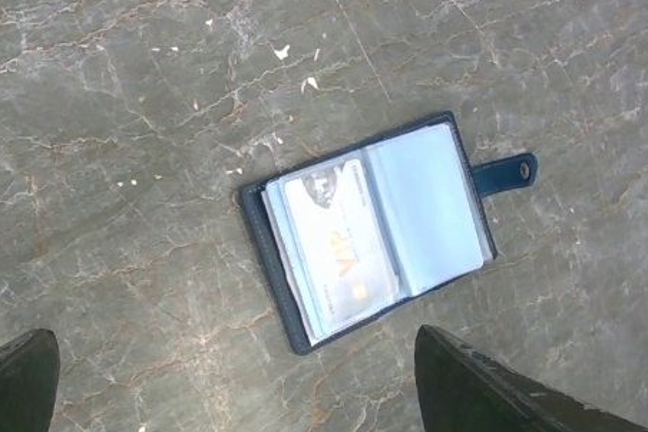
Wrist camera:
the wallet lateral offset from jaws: right 8cm
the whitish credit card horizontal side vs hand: right
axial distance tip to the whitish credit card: 17cm
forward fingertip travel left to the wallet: 17cm
